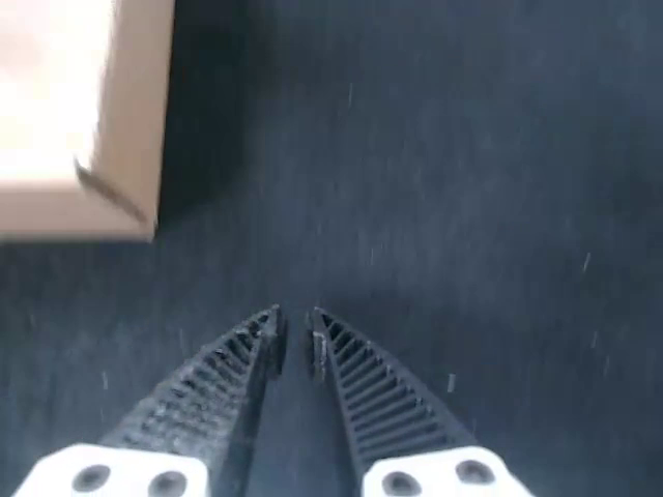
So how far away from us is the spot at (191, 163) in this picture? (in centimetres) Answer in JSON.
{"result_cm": 16.1}
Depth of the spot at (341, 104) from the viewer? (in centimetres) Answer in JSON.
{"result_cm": 16.4}
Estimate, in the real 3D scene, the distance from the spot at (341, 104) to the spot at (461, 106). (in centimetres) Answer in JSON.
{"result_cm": 4.1}
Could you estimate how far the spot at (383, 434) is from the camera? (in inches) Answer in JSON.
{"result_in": 3.4}
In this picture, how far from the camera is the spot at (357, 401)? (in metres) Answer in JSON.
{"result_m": 0.094}
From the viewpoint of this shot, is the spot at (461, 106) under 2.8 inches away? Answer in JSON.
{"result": false}
